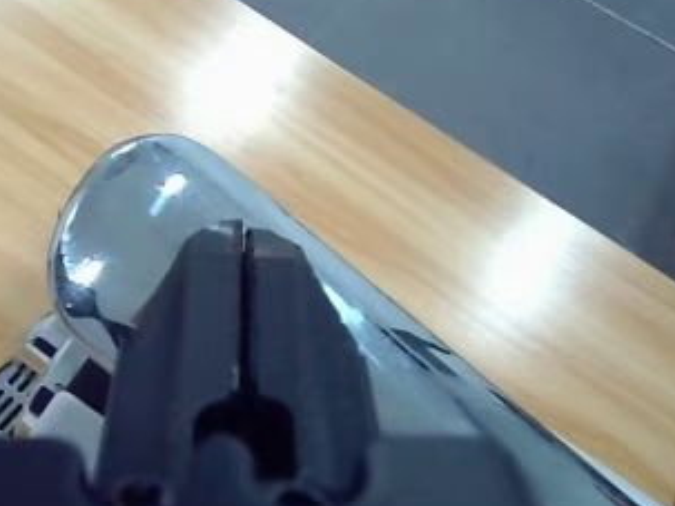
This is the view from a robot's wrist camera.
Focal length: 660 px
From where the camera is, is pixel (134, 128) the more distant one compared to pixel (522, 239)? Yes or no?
no
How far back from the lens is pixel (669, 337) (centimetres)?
about 49 cm
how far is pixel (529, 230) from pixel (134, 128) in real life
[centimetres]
about 28 cm
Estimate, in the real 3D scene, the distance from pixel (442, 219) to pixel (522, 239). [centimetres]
about 6 cm
